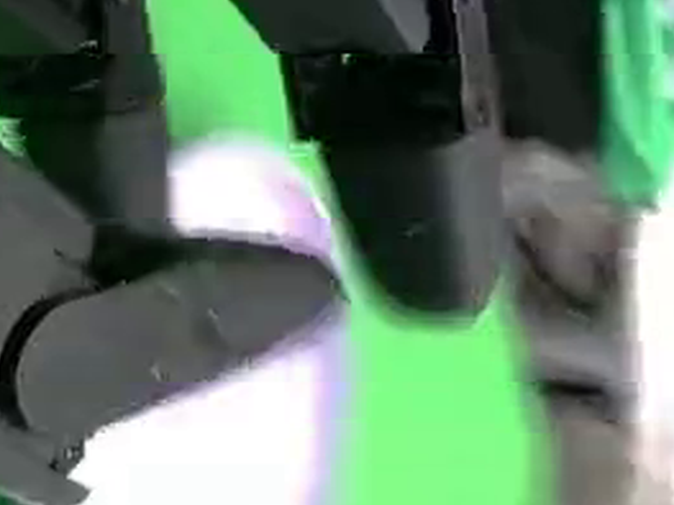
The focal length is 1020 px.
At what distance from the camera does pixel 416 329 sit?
69.2 cm

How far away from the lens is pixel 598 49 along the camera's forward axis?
3.305 feet

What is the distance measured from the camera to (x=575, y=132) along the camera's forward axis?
1.088 meters

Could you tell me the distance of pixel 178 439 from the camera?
409 mm

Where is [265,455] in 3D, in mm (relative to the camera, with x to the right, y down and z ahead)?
(-33, 93, 484)

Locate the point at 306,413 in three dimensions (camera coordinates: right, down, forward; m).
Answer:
(-0.015, 0.081, 0.524)

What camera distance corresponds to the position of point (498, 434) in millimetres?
961

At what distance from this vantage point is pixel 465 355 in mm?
814

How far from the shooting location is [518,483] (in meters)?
1.075

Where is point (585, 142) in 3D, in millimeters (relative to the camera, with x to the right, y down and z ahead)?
(270, -121, 1092)

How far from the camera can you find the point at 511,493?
1035 mm

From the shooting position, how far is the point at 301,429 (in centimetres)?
52.0
